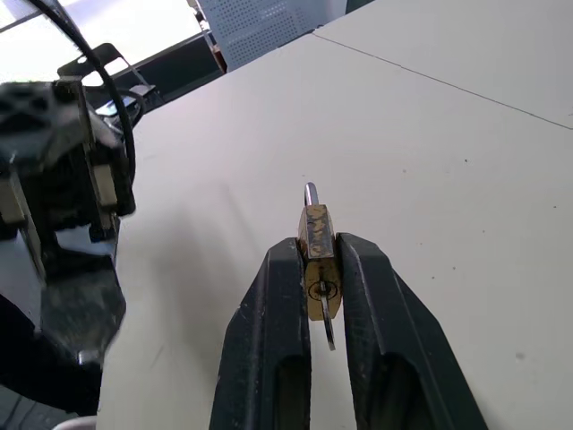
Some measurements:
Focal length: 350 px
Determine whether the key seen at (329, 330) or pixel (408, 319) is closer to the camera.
Pixel (408, 319).
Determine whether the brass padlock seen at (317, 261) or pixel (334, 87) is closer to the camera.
The brass padlock seen at (317, 261).
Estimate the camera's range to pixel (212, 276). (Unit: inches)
11.0 inches.
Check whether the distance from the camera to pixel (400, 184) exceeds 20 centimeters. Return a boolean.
True
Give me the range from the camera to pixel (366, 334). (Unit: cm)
6.6 centimeters.
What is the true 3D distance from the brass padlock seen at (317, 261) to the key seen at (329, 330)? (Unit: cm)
2.6 centimeters.
